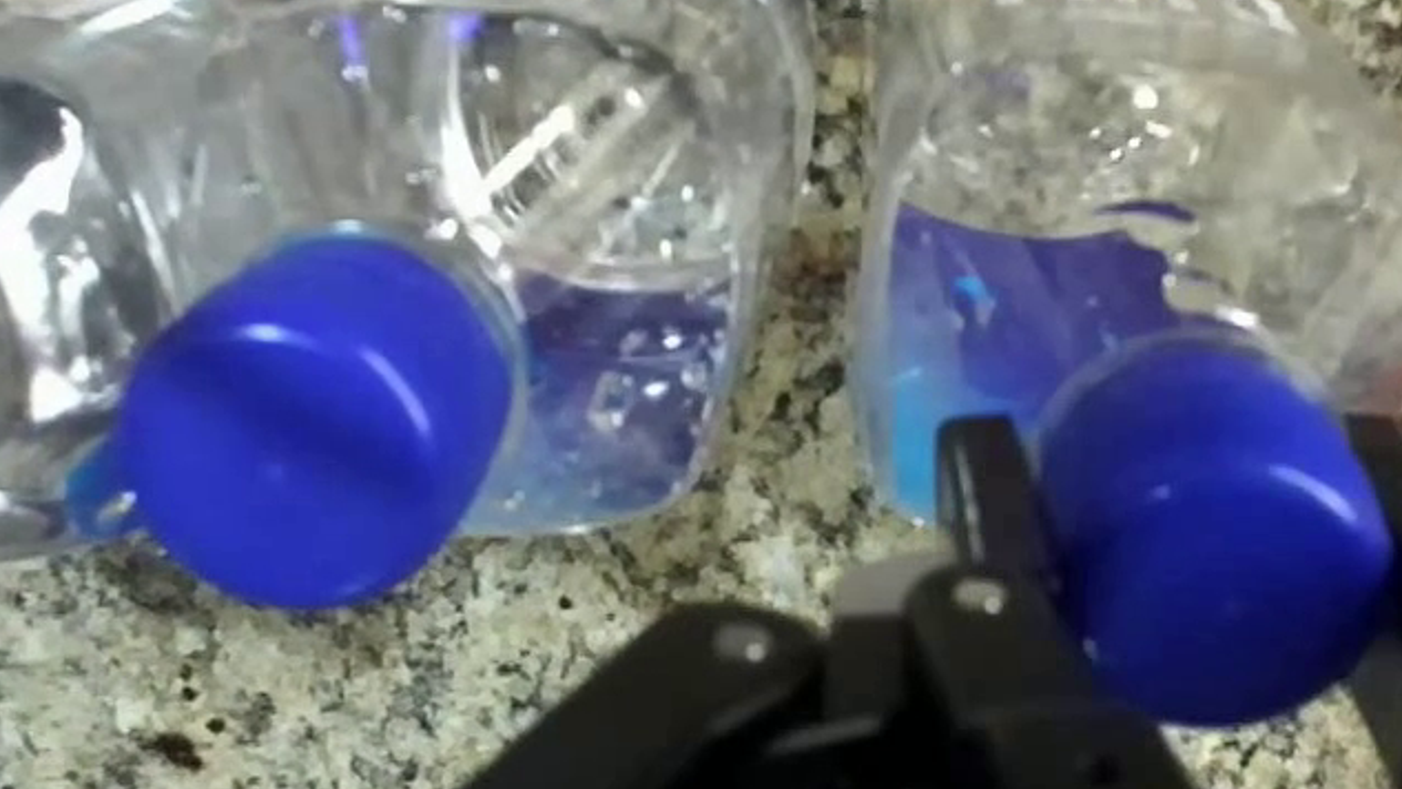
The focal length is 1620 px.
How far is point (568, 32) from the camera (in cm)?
18.0
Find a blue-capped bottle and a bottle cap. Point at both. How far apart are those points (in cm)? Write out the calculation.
Blue-capped bottle: pixel (1150, 255), depth ≈ 18.2 cm
Bottle cap: pixel (1219, 526), depth ≈ 14.0 cm
Difference across the image ≈ 2.6 cm
Depth difference = 18.2 - 14.0 = 4.2 cm
Straight-line distance = sqrt(difference across the image^2 + depth difference^2) = sqrt(2.6^2 + 4.2^2) = 4.9 cm
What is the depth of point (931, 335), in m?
0.19
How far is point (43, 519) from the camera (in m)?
0.18
